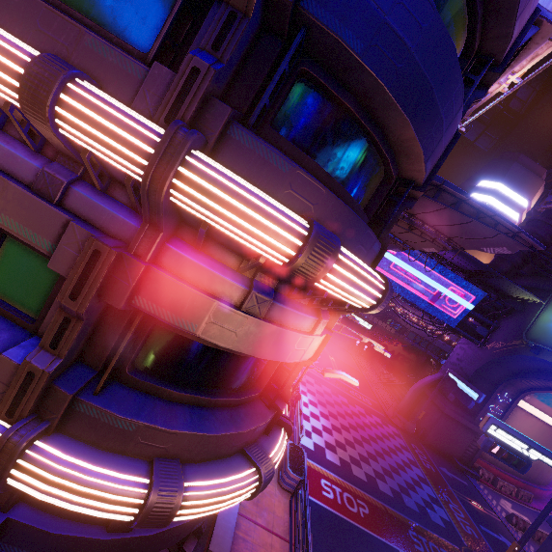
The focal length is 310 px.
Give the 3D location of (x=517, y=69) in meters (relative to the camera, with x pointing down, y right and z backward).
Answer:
(-6.91, 8.09, -10.17)

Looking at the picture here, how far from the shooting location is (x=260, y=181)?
14.7 ft

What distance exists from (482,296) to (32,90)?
32271mm

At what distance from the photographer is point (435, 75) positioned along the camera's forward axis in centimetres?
491

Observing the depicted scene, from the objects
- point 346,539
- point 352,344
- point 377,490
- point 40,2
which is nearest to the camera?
point 40,2

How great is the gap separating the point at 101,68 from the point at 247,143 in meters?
2.22

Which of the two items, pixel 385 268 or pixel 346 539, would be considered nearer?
pixel 346 539

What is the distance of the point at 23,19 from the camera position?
436 cm

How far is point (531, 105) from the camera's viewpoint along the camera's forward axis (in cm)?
6545

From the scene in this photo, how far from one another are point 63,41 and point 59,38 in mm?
66

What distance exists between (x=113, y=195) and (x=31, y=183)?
3.85 feet

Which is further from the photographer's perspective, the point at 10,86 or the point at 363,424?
the point at 363,424

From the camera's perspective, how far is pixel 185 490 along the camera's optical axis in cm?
510

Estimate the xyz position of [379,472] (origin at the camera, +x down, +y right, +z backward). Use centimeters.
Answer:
(1263, 669, -1943)

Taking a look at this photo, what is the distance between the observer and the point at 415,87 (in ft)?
15.8

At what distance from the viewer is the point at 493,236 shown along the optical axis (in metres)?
9.59

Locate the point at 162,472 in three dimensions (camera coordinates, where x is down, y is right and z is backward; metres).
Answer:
(3.20, -1.84, -5.04)

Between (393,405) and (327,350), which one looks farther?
(327,350)

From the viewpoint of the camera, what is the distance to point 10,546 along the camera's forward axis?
16.7ft

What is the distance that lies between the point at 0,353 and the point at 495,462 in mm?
40586

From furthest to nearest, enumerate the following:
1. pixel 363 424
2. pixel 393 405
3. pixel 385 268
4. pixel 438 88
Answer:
pixel 393 405
pixel 385 268
pixel 363 424
pixel 438 88

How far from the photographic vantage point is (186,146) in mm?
3774

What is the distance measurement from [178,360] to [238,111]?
14.1 ft
